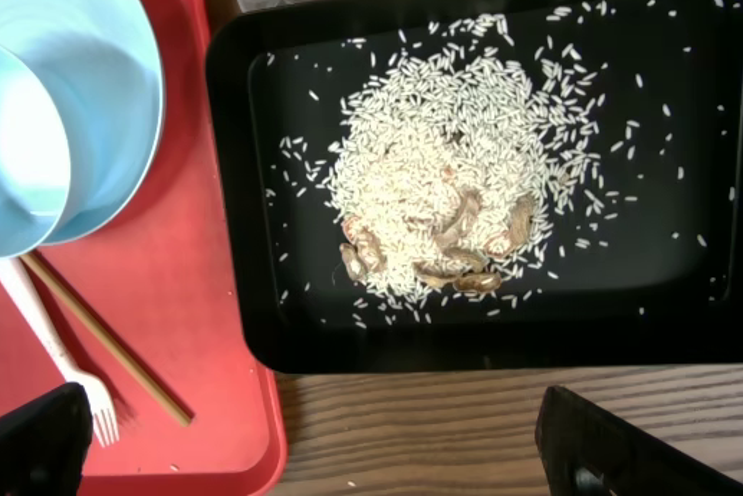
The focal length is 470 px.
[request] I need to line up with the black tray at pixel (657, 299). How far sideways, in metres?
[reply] Something like 0.187 m right.
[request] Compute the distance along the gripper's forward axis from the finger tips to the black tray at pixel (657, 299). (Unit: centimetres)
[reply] 14.4 cm more.
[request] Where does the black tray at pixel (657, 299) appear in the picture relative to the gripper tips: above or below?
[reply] In the picture, the black tray at pixel (657, 299) is above the gripper tips.
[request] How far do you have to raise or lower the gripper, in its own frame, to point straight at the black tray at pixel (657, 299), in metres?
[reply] Go 0.065 m down.
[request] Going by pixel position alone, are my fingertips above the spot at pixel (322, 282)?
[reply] No.
